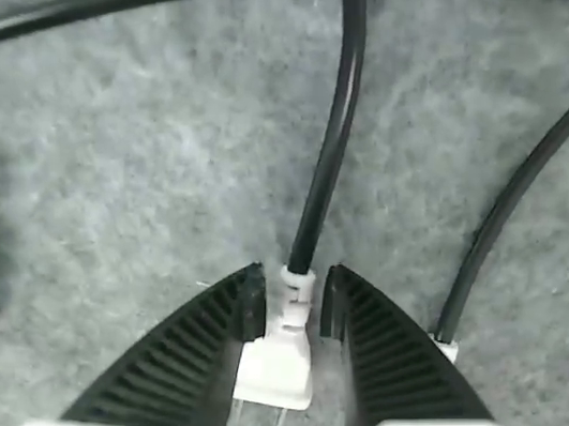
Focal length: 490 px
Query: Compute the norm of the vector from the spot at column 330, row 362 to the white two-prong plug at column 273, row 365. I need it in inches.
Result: 0.7 in
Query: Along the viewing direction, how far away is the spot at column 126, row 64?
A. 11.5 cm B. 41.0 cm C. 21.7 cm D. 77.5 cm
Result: A.
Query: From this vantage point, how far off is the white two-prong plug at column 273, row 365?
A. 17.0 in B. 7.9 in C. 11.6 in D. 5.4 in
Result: D.
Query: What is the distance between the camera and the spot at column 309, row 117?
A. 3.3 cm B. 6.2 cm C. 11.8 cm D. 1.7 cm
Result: C.
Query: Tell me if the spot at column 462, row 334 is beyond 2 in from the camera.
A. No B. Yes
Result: B.
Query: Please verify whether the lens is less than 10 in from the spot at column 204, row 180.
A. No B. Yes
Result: B.
